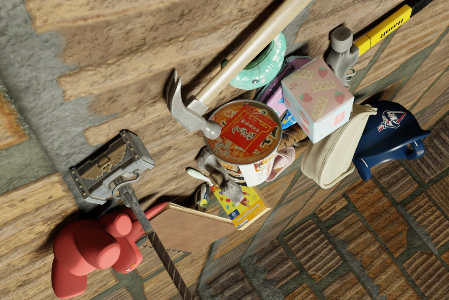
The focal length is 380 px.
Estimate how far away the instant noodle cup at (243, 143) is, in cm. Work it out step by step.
Edge pixels: (243, 99), (243, 185)
True size ≈ 14.7 cm
Apparent size = 185 - 99 = 86 px
Distance from the camera = focal length × true size / apparent size = 380 × 14.7 / 86 = 65.0 cm
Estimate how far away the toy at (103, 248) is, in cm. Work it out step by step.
Edge pixels: (51, 274), (144, 231)
True size ≈ 18.5 cm
Apparent size = √((144 - 51)² + (274 - 231)²) = 102 px
Distance from the camera = focal length × true size / apparent size = 380 × 18.5 / 102 = 68.9 cm
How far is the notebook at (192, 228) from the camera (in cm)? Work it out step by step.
Edge pixels: (150, 217), (221, 237)
True size ≈ 17.2 cm
Apparent size = √((221 - 150)² + (237 - 217)²) = 74 px
Distance from the camera = focal length × true size / apparent size = 380 × 17.2 / 74 = 88.3 cm
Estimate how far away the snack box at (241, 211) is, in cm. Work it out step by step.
Edge pixels: (214, 185), (243, 229)
True size ≈ 13.0 cm
Apparent size = √((243 - 214)² + (229 - 185)²) = 53 px
Distance from the camera = focal length × true size / apparent size = 380 × 13.0 / 53 = 93.2 cm
